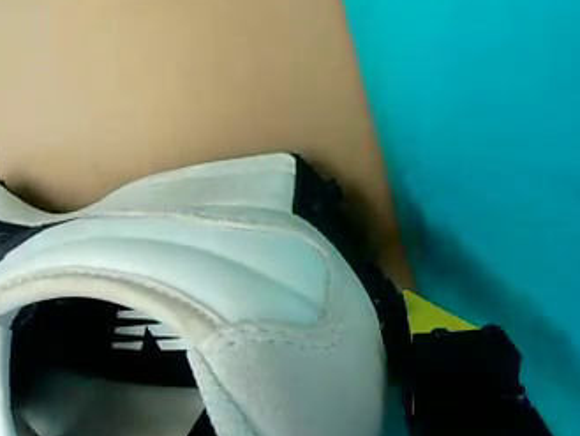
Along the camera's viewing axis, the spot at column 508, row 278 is 8 cm out.
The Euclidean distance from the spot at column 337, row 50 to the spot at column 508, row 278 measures 12 cm.
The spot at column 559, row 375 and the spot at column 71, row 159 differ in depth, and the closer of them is the spot at column 559, row 375.
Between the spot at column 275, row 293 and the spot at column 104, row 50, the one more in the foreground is the spot at column 275, row 293.
